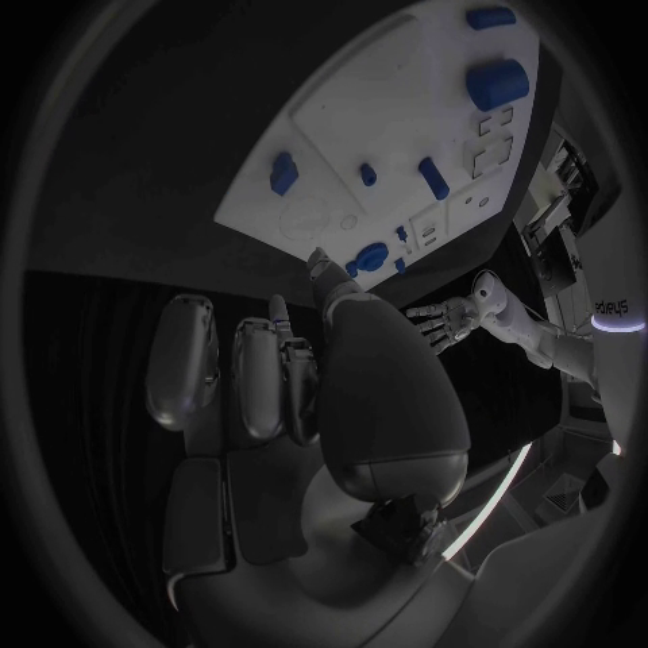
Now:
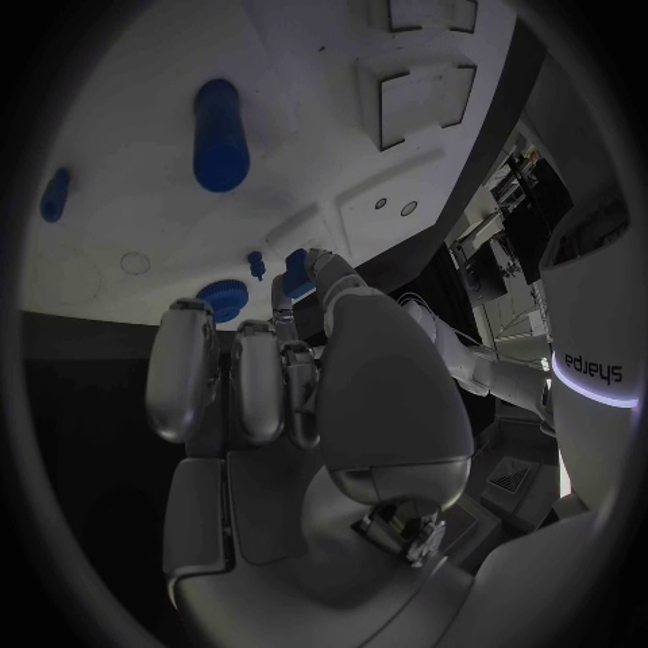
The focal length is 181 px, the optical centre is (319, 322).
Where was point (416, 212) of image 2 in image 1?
[488, 204]
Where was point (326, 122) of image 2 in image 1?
[449, 165]
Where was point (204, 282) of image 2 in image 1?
[370, 241]
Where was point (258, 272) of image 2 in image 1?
[405, 237]
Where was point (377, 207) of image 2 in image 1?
[466, 202]
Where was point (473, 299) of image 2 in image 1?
[545, 288]
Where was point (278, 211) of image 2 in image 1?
[421, 204]
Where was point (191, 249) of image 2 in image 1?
[377, 218]
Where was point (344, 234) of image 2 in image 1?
[447, 218]
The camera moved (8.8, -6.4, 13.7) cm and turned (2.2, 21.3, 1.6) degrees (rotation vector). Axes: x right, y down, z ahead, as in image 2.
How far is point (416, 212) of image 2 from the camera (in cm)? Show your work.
In image 1: (488, 204)
Lens distortion: too large to triangulate
Depth by eye ~ 19.9 cm
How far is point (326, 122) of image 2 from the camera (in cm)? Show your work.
In image 1: (449, 165)
Lens distortion: too large to triangulate
Depth by eye ~ 8.1 cm
